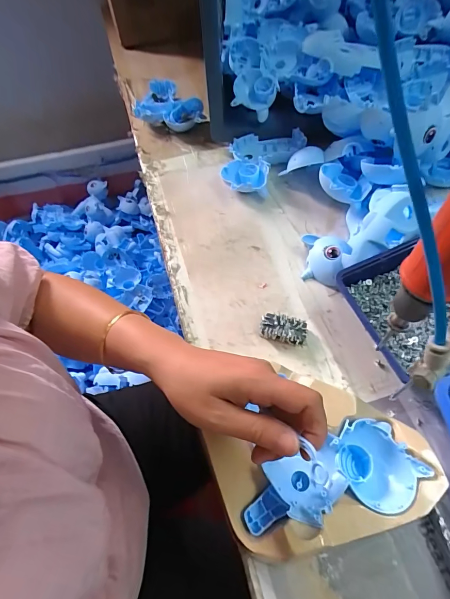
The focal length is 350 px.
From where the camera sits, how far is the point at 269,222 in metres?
0.522

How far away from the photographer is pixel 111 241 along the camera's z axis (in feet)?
3.533

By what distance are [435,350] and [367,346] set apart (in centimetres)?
28.8

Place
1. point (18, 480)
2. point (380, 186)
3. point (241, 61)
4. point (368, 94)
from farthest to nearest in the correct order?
point (241, 61), point (368, 94), point (380, 186), point (18, 480)

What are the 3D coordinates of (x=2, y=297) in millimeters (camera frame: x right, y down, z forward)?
(-182, -2, 287)

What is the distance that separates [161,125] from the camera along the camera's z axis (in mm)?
679

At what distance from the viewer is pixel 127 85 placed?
74.2cm

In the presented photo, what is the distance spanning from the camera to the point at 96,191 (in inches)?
46.76

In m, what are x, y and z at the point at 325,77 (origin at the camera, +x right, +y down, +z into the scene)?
(0.157, -0.346, 0.546)

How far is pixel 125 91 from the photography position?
742 mm

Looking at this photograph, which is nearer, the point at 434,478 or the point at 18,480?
the point at 18,480

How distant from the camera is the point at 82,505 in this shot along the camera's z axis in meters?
0.239

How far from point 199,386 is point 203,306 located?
21.0 cm

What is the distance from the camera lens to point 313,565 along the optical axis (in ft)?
0.994

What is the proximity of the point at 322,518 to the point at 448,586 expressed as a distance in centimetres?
12.9

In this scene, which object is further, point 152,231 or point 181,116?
point 152,231

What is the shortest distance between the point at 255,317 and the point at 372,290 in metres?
0.142

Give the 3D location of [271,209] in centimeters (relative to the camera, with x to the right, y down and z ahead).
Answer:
(7.2, -13.8, 53.7)

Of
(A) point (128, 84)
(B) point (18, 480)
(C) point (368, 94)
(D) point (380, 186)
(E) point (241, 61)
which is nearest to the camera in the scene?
(B) point (18, 480)

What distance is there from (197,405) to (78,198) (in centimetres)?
123.7

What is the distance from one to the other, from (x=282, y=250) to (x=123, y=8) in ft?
2.471

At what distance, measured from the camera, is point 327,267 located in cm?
45.0

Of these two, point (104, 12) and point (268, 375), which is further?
point (104, 12)
